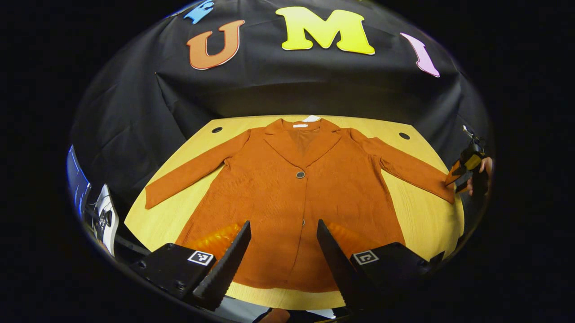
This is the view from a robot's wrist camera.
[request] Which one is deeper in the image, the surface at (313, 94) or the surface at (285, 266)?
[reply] the surface at (313, 94)
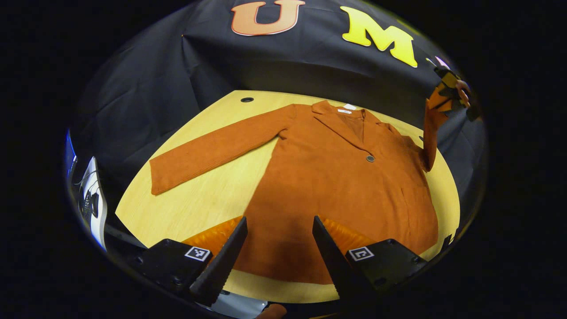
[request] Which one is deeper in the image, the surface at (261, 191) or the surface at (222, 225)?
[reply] the surface at (261, 191)
